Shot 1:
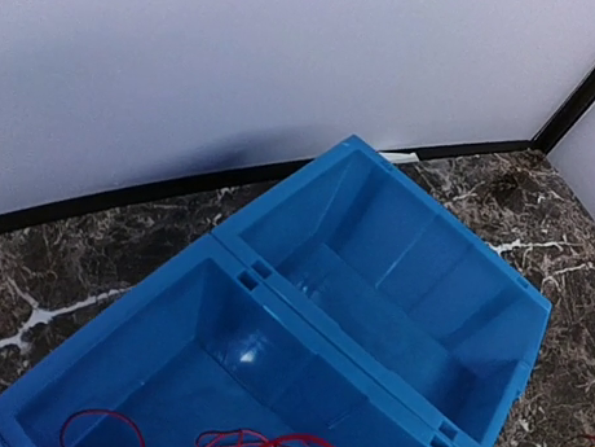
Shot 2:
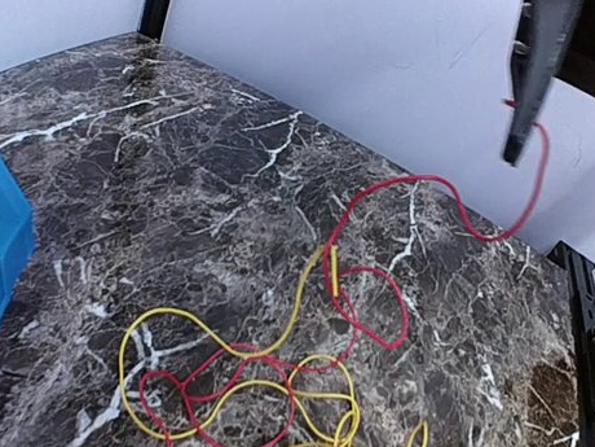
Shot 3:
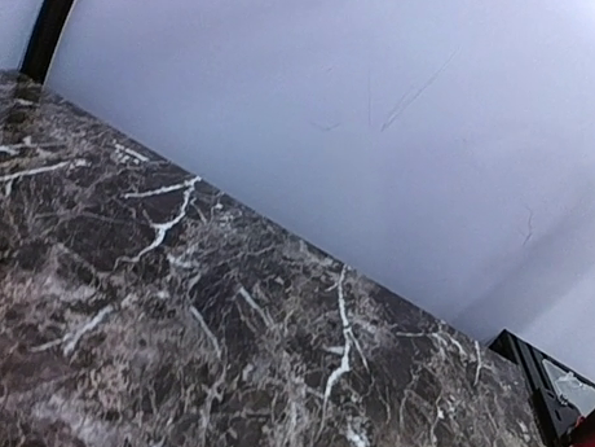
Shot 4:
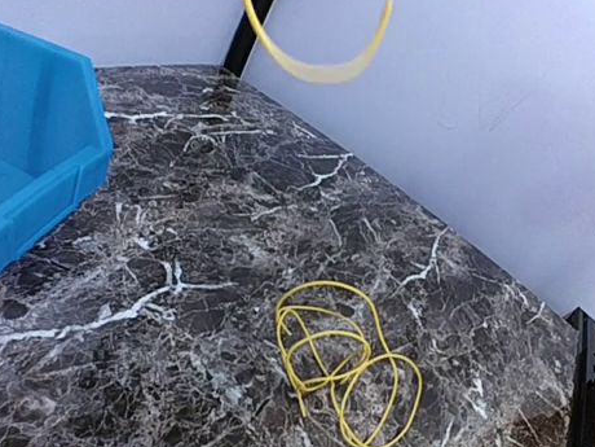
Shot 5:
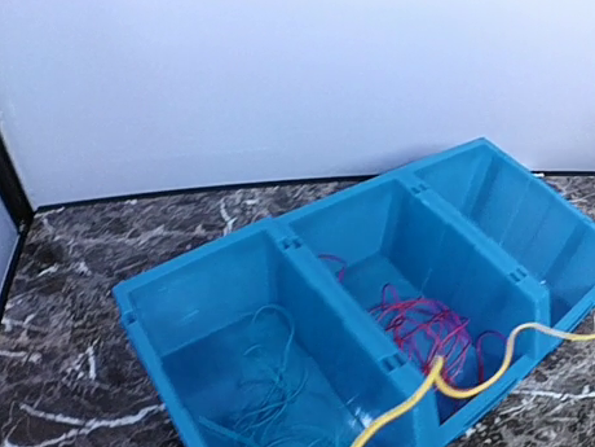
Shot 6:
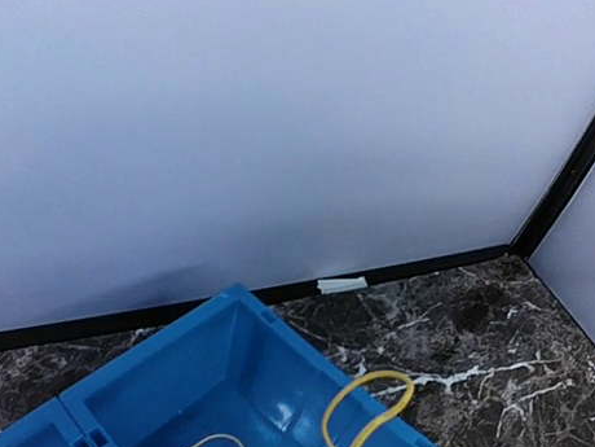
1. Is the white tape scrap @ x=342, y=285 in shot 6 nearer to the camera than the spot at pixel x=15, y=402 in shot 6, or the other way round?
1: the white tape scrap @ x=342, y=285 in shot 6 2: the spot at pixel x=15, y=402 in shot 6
2: the spot at pixel x=15, y=402 in shot 6
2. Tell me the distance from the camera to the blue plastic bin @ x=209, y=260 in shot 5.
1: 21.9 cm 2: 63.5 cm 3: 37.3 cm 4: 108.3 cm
3: 37.3 cm
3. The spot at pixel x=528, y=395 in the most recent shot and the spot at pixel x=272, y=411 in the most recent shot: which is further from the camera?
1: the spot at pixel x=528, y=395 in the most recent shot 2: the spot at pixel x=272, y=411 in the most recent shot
1: the spot at pixel x=528, y=395 in the most recent shot
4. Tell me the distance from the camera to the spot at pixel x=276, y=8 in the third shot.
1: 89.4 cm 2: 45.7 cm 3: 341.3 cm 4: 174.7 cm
2: 45.7 cm
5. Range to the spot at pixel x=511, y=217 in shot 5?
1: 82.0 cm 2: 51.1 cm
2: 51.1 cm
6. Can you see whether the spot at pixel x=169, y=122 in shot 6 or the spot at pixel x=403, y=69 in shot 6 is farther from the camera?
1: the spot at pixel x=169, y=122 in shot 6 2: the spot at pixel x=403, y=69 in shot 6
2: the spot at pixel x=403, y=69 in shot 6
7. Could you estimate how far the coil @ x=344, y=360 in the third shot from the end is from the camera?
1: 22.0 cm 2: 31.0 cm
2: 31.0 cm
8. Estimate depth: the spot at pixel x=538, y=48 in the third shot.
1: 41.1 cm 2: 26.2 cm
1: 41.1 cm
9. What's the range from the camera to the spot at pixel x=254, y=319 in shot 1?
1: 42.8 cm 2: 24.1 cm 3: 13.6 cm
2: 24.1 cm
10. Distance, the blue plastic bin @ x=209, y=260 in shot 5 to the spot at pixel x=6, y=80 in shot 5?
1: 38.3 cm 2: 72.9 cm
1: 38.3 cm
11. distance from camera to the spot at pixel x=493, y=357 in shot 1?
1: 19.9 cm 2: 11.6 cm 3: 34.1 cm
3: 34.1 cm
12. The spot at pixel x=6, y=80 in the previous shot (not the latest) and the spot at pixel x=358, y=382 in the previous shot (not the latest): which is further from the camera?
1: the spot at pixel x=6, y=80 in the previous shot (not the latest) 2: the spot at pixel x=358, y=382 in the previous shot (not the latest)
1: the spot at pixel x=6, y=80 in the previous shot (not the latest)
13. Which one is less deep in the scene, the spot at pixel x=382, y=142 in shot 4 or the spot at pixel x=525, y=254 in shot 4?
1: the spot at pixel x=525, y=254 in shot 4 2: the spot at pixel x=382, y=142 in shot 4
1: the spot at pixel x=525, y=254 in shot 4
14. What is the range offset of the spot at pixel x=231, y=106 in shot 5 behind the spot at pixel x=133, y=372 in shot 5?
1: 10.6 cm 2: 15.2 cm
2: 15.2 cm
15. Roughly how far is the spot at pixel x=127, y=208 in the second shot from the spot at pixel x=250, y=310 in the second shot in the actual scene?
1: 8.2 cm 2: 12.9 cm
2: 12.9 cm
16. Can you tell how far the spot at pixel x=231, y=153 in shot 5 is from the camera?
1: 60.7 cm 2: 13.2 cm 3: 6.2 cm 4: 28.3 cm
1: 60.7 cm
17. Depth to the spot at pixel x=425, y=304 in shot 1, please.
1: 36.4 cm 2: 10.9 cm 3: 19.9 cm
1: 36.4 cm
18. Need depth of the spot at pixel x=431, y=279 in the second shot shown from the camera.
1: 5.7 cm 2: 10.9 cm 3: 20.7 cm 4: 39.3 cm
4: 39.3 cm
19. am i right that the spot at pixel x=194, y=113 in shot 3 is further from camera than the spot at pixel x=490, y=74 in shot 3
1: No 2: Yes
2: Yes
